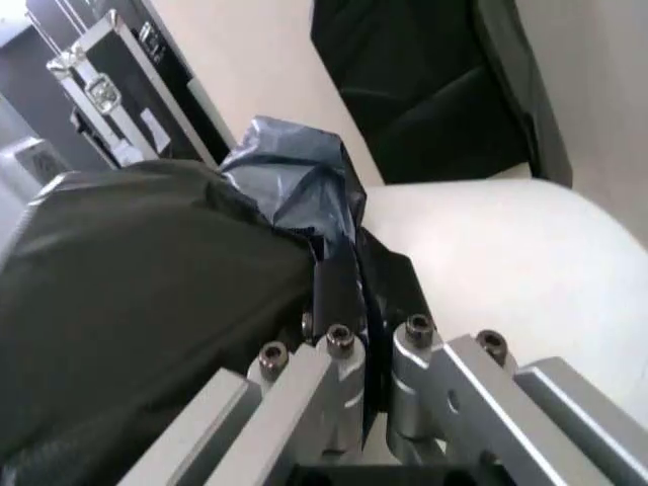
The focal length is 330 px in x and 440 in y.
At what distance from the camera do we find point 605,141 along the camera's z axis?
1.122ft

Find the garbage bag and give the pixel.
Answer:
[153, 293]

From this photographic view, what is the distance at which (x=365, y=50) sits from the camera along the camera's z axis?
39.3cm

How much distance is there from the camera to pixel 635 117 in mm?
314

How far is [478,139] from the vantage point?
408 millimetres

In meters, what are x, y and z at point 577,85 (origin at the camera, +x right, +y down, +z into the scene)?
(0.263, -0.121, 0.330)

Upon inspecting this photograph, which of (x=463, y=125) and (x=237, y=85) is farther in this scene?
(x=237, y=85)

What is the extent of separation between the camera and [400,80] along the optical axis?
0.402m

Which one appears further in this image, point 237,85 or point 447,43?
point 237,85

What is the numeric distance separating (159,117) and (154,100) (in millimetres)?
44

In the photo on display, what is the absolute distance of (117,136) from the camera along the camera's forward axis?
1.075 m

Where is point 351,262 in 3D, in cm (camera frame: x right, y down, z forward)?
(1.1, 0.5, 11.6)

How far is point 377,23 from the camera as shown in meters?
0.374

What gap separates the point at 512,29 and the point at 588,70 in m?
0.092

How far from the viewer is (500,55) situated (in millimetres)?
254

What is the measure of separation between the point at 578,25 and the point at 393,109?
19.2 cm

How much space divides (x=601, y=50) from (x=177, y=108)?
3.880ft

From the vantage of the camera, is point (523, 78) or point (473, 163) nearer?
point (523, 78)
